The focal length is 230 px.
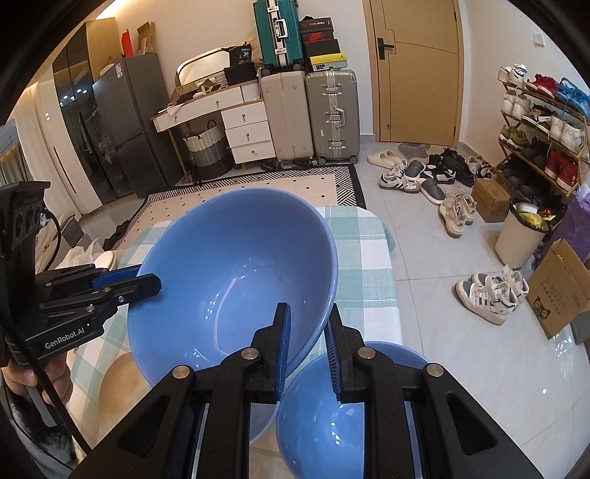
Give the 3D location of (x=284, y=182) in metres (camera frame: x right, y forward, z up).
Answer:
(-0.164, 1.706, 0.568)

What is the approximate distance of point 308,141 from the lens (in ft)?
5.624

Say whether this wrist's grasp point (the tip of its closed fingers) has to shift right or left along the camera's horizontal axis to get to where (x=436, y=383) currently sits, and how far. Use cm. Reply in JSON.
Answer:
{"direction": "right", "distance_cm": 4.5}

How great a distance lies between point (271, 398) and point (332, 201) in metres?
1.459

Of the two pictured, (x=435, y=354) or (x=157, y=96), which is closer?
(x=435, y=354)

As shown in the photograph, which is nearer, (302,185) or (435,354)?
(435,354)

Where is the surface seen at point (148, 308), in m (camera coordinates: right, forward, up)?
(-0.144, 0.167, -0.049)

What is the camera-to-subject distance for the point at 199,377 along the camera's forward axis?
0.071 metres

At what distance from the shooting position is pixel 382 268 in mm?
421

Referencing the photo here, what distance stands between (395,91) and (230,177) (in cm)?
184.9

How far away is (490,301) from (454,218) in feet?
1.819

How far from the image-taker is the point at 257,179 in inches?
71.01

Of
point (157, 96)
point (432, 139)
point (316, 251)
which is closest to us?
point (316, 251)

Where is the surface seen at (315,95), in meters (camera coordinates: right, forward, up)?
(0.075, 1.398, 1.207)

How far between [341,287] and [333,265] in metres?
0.283

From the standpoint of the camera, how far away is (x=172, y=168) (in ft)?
6.466

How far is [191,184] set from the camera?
198.8 centimetres

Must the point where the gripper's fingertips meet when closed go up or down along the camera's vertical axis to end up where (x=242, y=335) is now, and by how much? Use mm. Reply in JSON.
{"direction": "down", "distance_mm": 36}

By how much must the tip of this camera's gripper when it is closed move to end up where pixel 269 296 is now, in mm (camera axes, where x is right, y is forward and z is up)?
(-34, 73, -1)

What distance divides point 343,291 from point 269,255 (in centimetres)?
22.4

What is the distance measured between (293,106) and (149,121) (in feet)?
4.683

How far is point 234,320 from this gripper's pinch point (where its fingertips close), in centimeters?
10.3

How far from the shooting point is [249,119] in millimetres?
1584

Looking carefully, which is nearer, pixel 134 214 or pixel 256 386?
pixel 256 386

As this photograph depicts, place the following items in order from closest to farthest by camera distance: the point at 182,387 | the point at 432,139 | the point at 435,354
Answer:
the point at 182,387, the point at 435,354, the point at 432,139

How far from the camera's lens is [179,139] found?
1.855 m

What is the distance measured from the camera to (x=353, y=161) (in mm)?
1775
